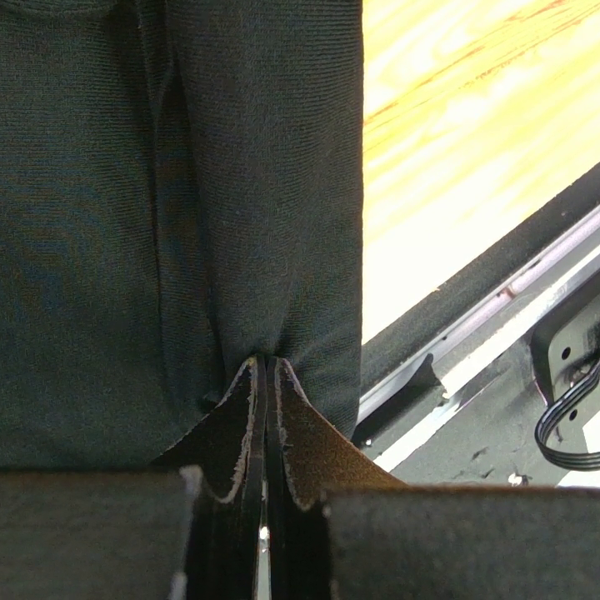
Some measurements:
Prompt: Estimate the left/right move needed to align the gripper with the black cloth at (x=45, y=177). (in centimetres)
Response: Left: 5.0 centimetres

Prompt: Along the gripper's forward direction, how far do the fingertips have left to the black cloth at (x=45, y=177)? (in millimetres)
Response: 19 millimetres

